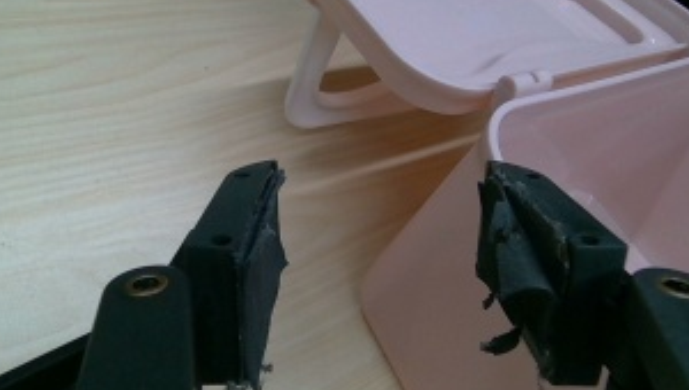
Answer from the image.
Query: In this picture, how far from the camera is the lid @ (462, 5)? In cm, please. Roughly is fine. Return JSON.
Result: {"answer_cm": 27}
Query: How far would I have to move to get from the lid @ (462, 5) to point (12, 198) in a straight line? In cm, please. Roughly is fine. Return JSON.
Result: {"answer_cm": 24}
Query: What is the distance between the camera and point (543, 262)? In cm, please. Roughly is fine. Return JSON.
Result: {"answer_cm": 8}
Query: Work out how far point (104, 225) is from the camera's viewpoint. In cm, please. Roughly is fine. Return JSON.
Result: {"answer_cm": 23}
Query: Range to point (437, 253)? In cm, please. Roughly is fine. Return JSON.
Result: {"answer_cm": 19}
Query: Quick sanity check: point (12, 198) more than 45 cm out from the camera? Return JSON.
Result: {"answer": false}
